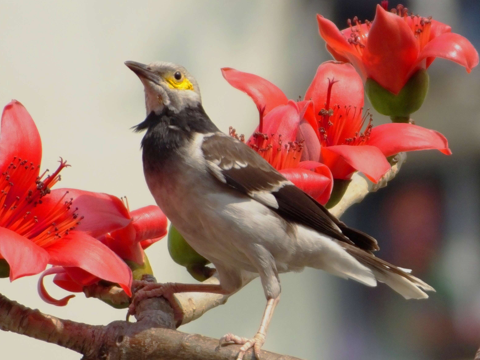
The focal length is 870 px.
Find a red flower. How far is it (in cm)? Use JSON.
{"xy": [38, 207], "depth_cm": 53.6}
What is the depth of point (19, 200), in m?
0.528
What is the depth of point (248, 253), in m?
0.596
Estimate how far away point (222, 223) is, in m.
0.586
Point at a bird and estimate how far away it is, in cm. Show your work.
Location: (241, 207)
Opposite edges: (125, 63), (425, 297)
Apparent size = √((425 − 125)² + (297 − 63)²) = 380 px
Real size ≈ 26.9 cm
Depth = focal length × real size ÷ apparent size = 870 × 26.9 ÷ 380 = 61.6 cm
